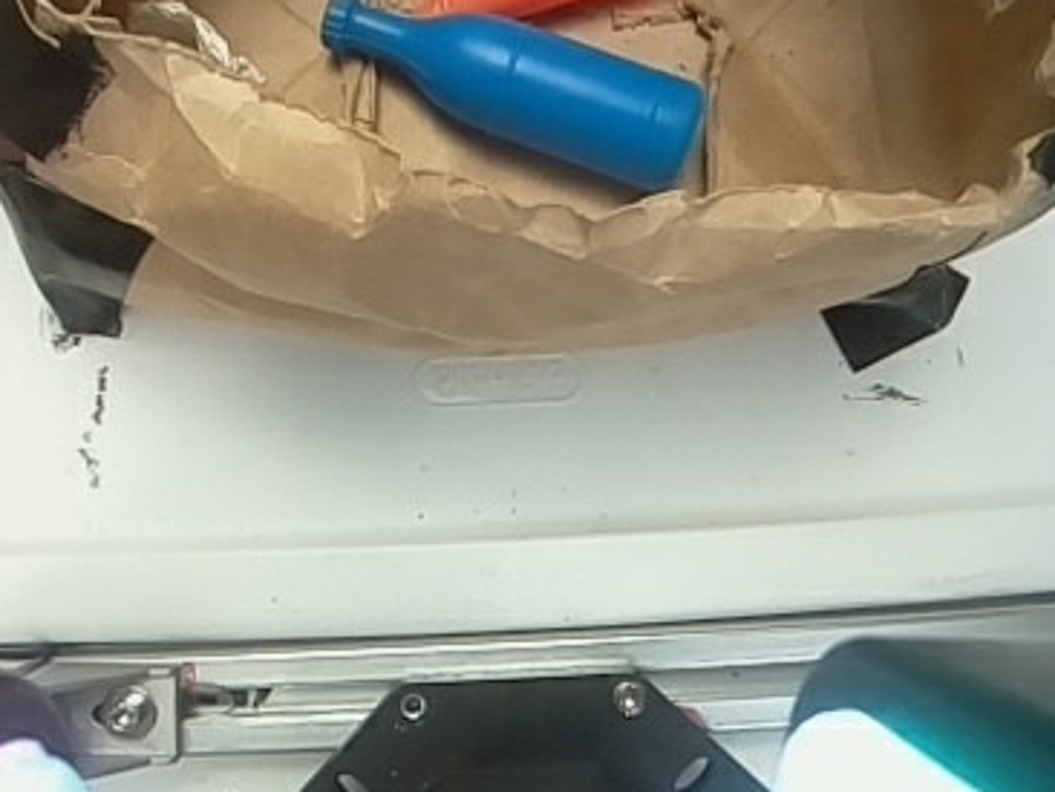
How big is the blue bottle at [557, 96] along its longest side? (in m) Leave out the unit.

0.112

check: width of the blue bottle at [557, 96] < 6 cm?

yes

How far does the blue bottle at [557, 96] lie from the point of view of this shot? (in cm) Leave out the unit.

26.5

